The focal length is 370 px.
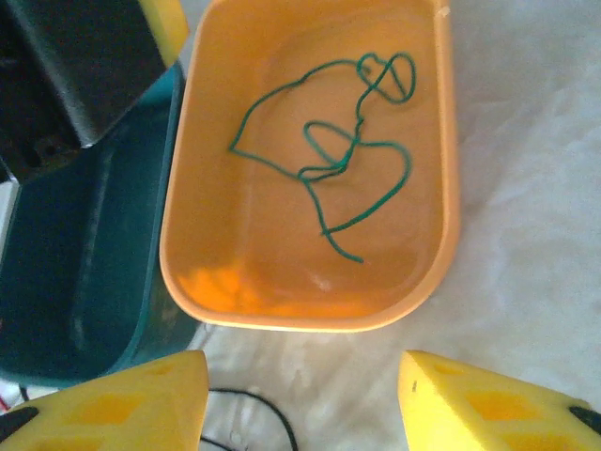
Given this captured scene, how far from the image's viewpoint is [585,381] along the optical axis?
170 mm

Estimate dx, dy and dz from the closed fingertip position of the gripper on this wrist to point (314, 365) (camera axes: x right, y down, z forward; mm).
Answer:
(8, 48, 133)

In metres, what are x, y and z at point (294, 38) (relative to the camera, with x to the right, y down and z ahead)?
(-0.005, -0.154, 0.296)

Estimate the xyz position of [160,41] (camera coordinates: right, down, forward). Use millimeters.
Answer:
(-44, -59, 116)

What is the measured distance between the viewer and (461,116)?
22.9 centimetres

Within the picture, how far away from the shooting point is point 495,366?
0.186 m

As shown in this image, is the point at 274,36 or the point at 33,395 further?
the point at 33,395

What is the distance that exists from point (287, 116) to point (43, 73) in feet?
0.653

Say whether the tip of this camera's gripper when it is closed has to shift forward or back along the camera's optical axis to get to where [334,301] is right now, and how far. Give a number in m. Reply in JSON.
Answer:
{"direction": "forward", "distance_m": 0.133}

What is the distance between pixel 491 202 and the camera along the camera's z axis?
8.20 inches

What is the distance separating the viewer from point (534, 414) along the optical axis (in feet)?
0.205

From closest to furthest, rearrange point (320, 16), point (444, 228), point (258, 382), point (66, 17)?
point (66, 17) → point (444, 228) → point (258, 382) → point (320, 16)

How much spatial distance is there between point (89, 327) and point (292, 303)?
19.3 cm

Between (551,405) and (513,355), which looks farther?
(513,355)

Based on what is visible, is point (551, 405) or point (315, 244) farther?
point (315, 244)

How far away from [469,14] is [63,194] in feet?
1.163

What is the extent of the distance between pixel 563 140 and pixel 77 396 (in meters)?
0.243

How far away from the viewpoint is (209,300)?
0.212m

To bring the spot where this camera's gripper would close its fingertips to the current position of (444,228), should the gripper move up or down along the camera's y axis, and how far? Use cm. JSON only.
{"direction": "up", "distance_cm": 3.6}

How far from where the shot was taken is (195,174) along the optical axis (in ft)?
0.790

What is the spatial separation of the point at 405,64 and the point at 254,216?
149 mm

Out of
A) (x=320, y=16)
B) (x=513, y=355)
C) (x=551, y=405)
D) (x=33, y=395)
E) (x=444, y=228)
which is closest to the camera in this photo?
(x=551, y=405)

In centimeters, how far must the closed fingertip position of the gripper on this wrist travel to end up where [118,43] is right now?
10.5

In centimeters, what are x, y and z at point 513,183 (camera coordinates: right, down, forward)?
(12.0, -2.6, 20.6)

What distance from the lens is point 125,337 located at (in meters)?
0.293

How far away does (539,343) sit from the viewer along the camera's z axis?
0.594 feet

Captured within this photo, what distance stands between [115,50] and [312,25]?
0.222 metres
